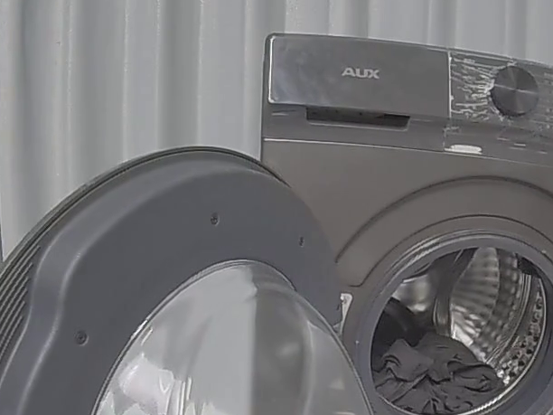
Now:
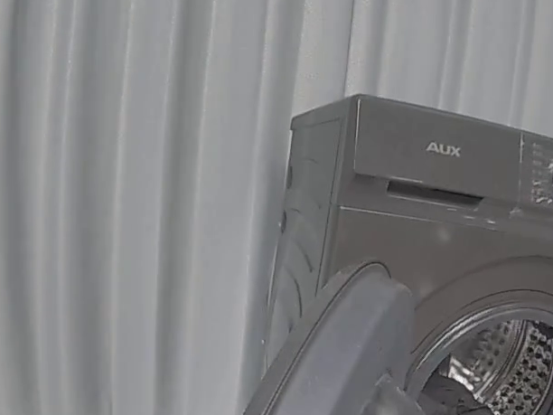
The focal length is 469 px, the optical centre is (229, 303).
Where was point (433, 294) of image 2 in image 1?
[372, 221]
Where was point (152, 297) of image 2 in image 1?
hidden
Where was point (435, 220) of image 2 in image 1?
[361, 144]
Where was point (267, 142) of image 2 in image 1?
[257, 115]
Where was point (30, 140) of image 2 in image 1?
[44, 133]
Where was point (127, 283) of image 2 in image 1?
hidden
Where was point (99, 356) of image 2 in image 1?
hidden
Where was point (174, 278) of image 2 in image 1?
hidden
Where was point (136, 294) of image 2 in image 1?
hidden
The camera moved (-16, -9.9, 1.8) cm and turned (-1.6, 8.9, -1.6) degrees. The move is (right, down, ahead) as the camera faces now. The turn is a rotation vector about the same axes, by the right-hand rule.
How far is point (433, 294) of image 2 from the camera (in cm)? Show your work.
Same point in image 1: (372, 221)
Lens distortion: too large to triangulate
Depth by eye ~ 54.5 cm
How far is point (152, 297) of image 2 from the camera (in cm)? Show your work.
Same point in image 1: hidden, so can't triangulate
Depth by eye ~ 104.8 cm
